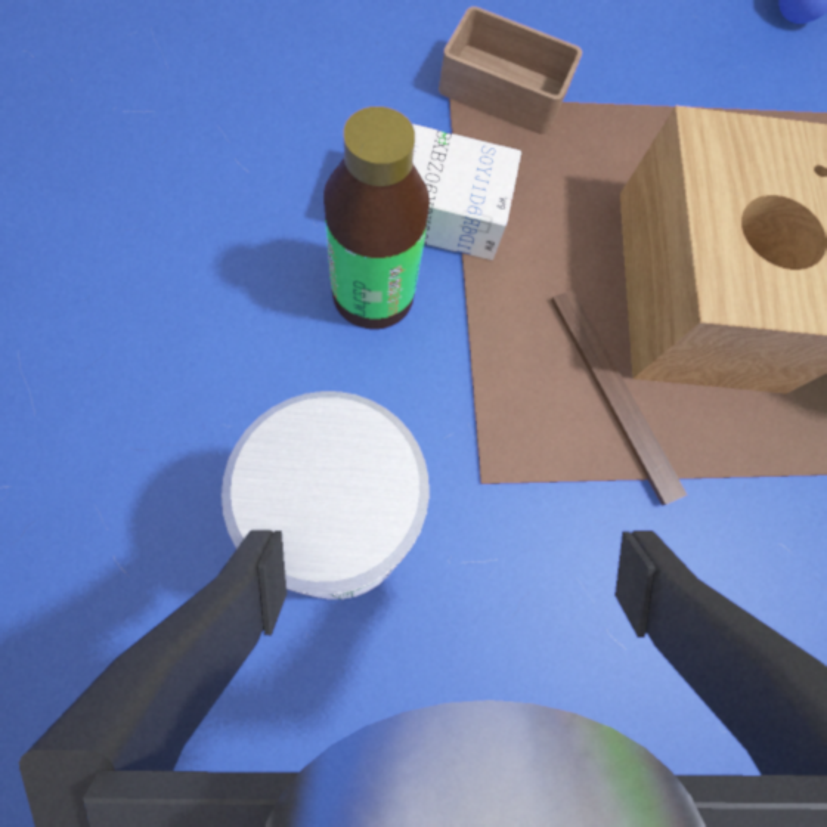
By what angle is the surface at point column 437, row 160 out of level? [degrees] about 0°
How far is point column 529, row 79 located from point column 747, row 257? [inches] about 8.8 in
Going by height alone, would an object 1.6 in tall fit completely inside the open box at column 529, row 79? no
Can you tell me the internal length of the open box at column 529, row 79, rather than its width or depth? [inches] about 3.1 in
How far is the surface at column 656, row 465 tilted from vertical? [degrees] about 89°
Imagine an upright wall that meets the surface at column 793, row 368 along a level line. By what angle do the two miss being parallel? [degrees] about 0°
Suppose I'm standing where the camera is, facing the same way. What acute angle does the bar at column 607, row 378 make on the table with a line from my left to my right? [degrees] about 67°
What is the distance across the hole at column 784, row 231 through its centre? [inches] about 1.9 in
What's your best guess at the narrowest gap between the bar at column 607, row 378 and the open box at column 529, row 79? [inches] about 5.0 in
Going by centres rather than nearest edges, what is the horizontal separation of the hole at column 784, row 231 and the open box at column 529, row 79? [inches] about 8.2 in
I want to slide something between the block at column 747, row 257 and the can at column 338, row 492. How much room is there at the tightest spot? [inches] about 6.3 in
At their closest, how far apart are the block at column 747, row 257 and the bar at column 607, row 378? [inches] about 0.4 in
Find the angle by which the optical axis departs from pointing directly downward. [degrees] about 19°
